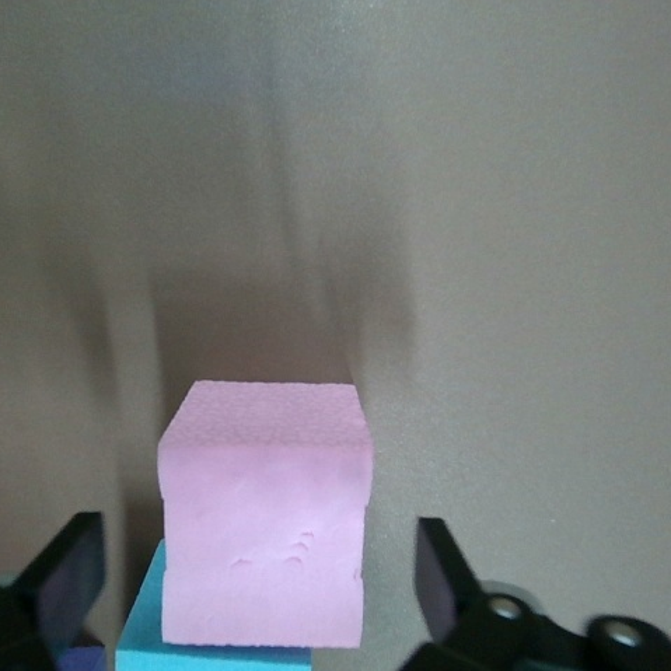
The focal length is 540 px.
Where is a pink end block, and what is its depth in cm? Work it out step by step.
Location: (264, 531)
Endpoints: (164, 512), (364, 516)
Apparent span = √((364 - 164)² + (516 - 512)²) = 200 px
True span ≈ 5.3 cm
Depth = focal length × true span / apparent span = 540 × 5.3 / 200 = 14.3 cm
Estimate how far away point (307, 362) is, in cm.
20.1
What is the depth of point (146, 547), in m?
0.217
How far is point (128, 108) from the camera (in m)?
0.183
